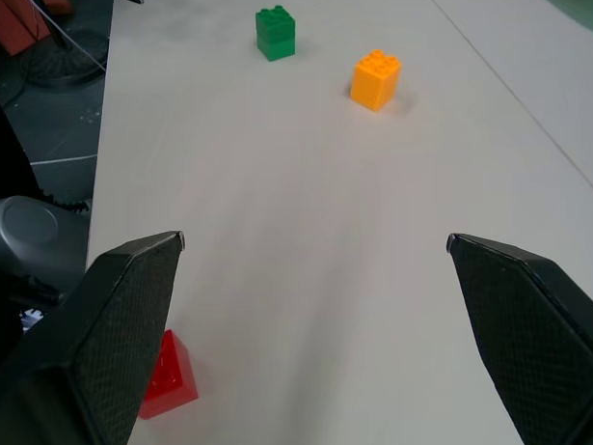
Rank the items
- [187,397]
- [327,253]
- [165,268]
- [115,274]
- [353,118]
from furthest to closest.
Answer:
[353,118], [327,253], [187,397], [165,268], [115,274]

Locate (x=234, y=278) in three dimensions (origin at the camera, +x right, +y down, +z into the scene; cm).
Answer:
(-4.1, 3.7, 25.7)

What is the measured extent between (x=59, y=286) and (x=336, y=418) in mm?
373

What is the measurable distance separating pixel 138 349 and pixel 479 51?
1.544ft

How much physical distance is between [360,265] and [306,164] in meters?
0.102

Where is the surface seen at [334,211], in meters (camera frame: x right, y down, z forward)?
(0.028, -0.008, 0.291)

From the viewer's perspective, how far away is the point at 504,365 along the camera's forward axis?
77 millimetres

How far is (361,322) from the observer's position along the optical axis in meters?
0.239

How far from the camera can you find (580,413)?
5.8cm

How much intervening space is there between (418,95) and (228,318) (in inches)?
11.06

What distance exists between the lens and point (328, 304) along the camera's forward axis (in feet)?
0.811

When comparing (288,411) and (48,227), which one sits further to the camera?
(48,227)

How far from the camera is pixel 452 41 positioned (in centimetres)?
43.1

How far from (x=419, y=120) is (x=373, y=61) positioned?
0.224 ft

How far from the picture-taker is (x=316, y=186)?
1.001ft

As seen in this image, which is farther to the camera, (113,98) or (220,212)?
(113,98)

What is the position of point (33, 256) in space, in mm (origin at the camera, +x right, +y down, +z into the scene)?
(-277, 36, 397)

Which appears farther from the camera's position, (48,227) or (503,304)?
(48,227)

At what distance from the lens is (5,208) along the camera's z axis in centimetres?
39.9

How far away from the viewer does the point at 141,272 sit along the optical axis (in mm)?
75

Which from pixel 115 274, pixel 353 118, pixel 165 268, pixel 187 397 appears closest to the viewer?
pixel 115 274

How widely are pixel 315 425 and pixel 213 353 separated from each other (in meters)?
0.070

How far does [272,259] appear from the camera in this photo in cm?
26.6
